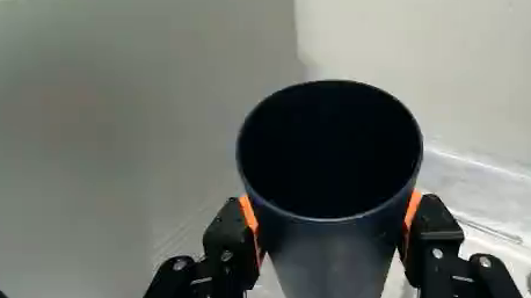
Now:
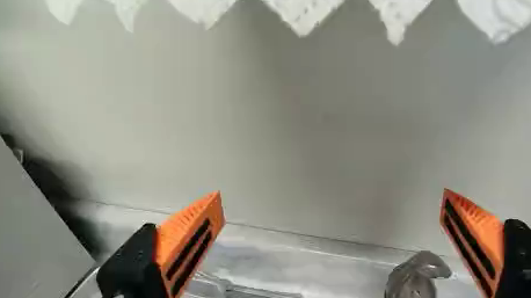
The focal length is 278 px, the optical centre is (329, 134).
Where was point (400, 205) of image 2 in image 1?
out of view
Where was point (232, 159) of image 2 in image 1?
[502, 60]
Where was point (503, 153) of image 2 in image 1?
out of view
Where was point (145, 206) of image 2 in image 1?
hidden
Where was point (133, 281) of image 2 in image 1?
on the gripper
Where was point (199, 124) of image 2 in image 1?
[484, 13]
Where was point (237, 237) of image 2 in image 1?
[461, 156]
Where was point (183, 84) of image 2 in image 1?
out of view
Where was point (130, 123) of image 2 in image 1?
[397, 13]
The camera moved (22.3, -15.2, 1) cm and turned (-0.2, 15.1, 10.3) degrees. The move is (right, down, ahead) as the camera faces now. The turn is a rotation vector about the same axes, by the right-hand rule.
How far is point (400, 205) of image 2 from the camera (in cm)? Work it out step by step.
In image 1: out of view, so can't triangulate
Estimated depth ~ 35.5 cm
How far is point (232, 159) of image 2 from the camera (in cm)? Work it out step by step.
In image 1: (502, 60)
Lens distortion: small
Corrected for the turn = (502, 60) rotated by (0.2, -15.1, -10.3) degrees = (400, 47)
Disparity in x = 400 - 232 = 168 px
Pixels from centre = 400 - 329 = 71 px
Depth = (focal length * move right - pixels from centre * move ahead) / disparity = (278 * 22.3 - 71 * 1) / 168 = (6199.4 - 71) / 168 = 6128.4 / 168 = 36.5 cm
